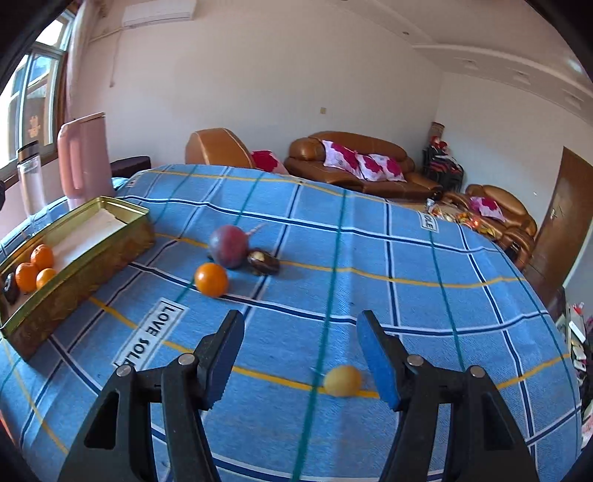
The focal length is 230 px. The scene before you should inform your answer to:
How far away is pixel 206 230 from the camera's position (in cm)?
32.2

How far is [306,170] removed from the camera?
2225 millimetres

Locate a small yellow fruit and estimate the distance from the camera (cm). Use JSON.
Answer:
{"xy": [342, 380], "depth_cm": 15.0}

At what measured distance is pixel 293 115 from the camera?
2.38 meters

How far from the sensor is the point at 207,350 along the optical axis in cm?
7.8

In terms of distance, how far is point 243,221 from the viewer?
0.34 metres

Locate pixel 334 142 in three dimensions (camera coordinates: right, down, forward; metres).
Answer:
(0.425, -1.364, 2.502)

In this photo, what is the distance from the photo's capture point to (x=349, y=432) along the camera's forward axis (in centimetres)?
12.8

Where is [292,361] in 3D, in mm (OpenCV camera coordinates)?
(-6, 91, 179)

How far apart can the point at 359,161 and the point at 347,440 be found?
2.61 metres

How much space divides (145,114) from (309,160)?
1.92 meters

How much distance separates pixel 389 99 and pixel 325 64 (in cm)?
122.5

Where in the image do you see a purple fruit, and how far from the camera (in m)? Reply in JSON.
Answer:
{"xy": [228, 247], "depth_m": 0.253}

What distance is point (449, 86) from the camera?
267.3 cm

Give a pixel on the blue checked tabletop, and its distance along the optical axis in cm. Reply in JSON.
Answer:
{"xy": [408, 297], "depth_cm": 25.6}

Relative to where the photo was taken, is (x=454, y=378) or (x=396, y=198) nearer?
(x=454, y=378)

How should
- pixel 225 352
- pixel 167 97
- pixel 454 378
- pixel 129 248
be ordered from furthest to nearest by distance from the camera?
pixel 167 97, pixel 129 248, pixel 225 352, pixel 454 378

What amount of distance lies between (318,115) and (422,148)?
2.31 m

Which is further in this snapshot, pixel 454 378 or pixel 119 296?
pixel 119 296

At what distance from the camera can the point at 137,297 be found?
0.21 m
